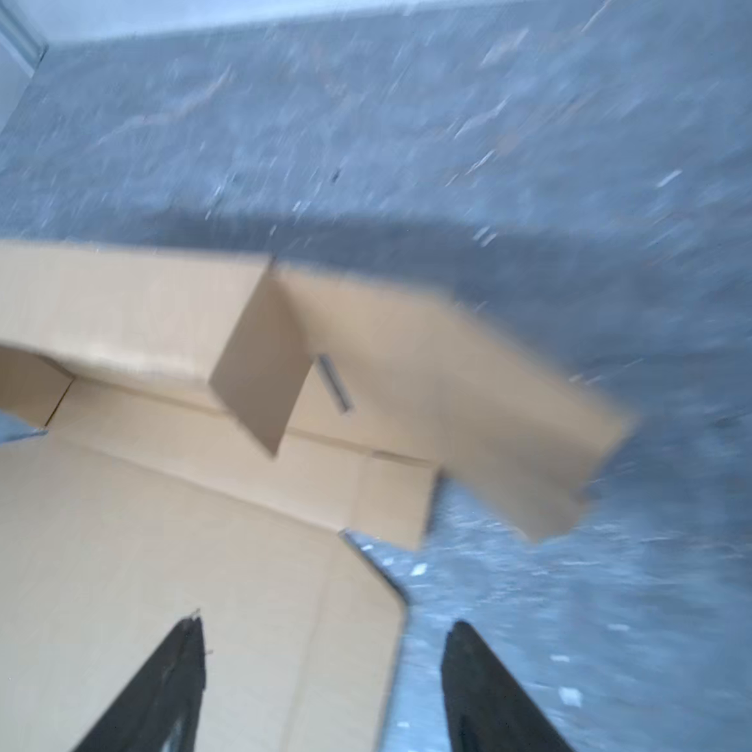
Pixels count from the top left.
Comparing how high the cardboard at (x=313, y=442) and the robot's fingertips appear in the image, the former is higher.
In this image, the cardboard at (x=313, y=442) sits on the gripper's left.
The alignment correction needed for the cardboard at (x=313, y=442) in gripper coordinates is 0.5 inches to the left and 2.8 inches down.
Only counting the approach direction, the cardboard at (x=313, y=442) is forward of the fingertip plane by 7.2 inches.
